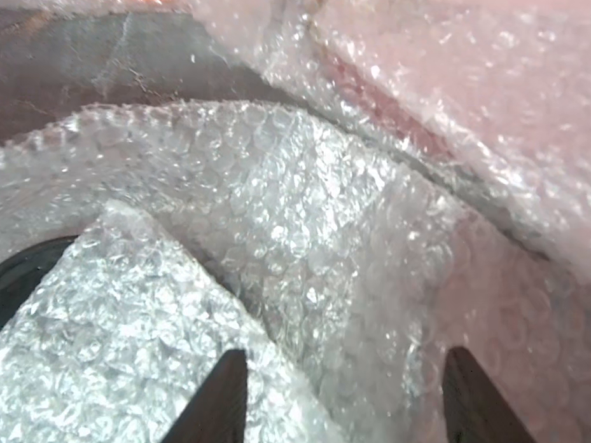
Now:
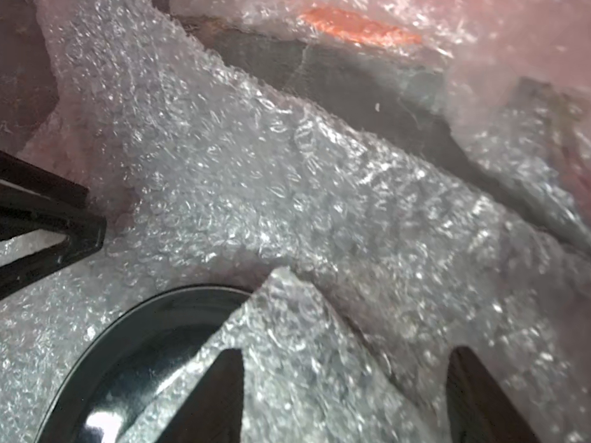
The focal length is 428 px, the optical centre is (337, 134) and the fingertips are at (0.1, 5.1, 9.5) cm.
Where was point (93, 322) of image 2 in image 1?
out of view
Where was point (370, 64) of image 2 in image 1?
[183, 22]
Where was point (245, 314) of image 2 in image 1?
[78, 248]
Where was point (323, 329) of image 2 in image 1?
[153, 247]
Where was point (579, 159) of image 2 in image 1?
[327, 48]
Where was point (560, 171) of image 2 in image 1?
[321, 64]
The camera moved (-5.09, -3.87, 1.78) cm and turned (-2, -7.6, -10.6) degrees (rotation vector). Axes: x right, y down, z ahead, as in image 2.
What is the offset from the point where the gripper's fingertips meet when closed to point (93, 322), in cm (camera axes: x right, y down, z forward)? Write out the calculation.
Same point in image 1: out of view, so can't triangulate
Depth ≈ 19.8 cm
Right of the camera ≈ -11.3 cm
Down from the camera ≈ 8.1 cm
Offset = (right, down, depth) - fingertips = (-11.3, 8.1, 19.8) - (0.1, 5.1, 9.5) = (-11.4, 3.0, 10.3) cm
Is that point where the fingertips would close? no
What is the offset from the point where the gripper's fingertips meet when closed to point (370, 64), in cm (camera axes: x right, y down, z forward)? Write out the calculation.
Same point in image 1: (183, 22)
Lens distortion: small
Without the rotation = (183, 22) rotated by (2, 7.6, 10.6) degrees = (267, -11)
Parallax in x = 267 - 370 = -103 px
Pixels from centre = 267 - 337 = -70 px
Depth = (focal length * move right - pixels from centre * move ahead) / parallax = (428 * (-5.09) - (-70) * 1.78) / (-103) = (-2178.52 - (-124.6)) / (-103) = -2053.92 / (-103) = 19.9 cm
Right of the camera ≈ 1.6 cm
Down from the camera ≈ -3.1 cm
Offset = (right, down, depth) - fingertips = (1.6, -3.1, 19.9) - (0.1, 5.1, 9.5) = (1.5, -8.2, 10.4) cm
Is that point where the fingertips would close? no
